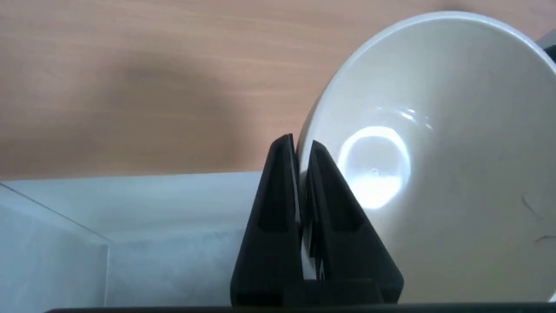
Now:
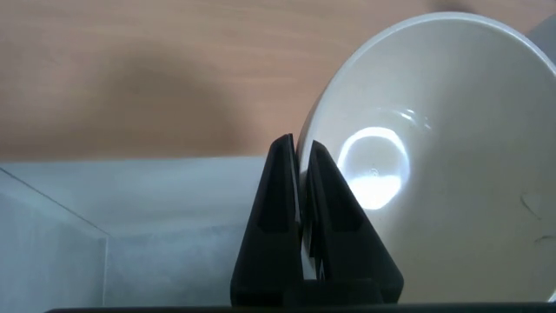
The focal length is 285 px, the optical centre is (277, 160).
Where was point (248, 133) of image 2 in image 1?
[249, 144]
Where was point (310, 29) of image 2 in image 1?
[313, 35]
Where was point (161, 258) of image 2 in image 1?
[162, 263]
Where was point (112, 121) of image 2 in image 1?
[111, 134]
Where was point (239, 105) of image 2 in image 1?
[240, 116]
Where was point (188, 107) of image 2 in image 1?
[189, 118]
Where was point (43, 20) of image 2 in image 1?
[42, 31]
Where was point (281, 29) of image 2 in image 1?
[283, 36]
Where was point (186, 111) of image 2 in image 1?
[186, 123]
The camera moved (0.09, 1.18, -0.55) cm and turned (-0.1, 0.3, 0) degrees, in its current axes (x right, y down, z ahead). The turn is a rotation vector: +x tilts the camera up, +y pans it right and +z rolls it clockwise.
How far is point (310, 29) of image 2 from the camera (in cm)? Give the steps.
Match in image 1: (313, 35)
Lens distortion: small
Corrected for the turn = (313, 35) rotated by (0.1, -0.3, 0) degrees = (312, 34)
Disparity in y = 34 - 29 = 5 px, too small to triangulate
Depth ≈ 40.6 cm
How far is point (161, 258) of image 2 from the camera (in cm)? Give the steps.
Match in image 1: (162, 263)
Lens distortion: small
Corrected for the turn = (162, 263) rotated by (0.1, -0.3, 0) degrees = (160, 263)
Disparity in y = 263 - 258 = 5 px, too small to triangulate
Depth ≈ 92.2 cm
